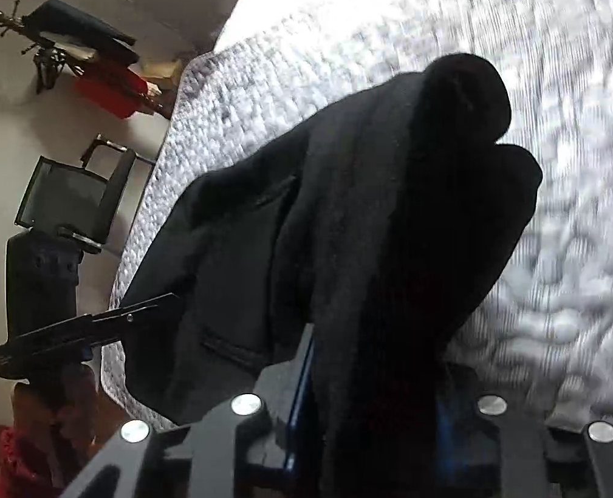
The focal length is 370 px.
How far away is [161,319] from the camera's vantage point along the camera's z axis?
24.8cm

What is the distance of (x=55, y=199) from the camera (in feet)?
5.782

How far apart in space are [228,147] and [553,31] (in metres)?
0.413

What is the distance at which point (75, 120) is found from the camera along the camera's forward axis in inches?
75.26

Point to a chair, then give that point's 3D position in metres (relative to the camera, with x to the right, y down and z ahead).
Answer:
(68, 205), at (-1.359, -0.233, 1.789)

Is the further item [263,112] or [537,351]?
[263,112]

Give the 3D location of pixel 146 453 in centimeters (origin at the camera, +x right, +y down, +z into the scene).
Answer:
(-3.7, 4.3, 6.7)

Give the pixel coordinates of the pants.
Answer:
(367, 223)

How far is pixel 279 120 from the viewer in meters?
0.419

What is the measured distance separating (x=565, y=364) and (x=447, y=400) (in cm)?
10.2

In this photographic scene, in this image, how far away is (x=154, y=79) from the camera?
83.48 inches

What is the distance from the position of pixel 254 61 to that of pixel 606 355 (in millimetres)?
647

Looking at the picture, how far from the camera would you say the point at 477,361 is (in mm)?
171

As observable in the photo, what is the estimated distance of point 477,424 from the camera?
7.1 centimetres

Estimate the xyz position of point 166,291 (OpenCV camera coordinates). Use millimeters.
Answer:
(-104, 31, 260)

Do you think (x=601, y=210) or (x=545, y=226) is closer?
(x=601, y=210)

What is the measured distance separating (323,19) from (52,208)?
1.927 m

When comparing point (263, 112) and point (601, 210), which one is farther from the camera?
point (263, 112)

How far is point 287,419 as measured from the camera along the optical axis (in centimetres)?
8.2
